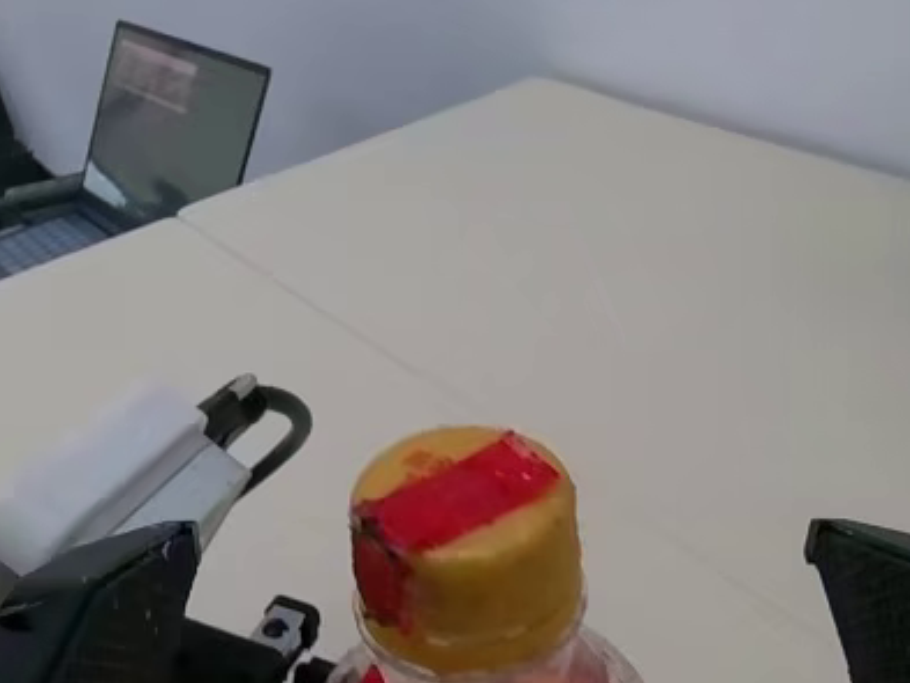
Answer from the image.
Exceeds 0.06 m in width: the yellow cap near (464, 540)? Reply YES or NO. NO.
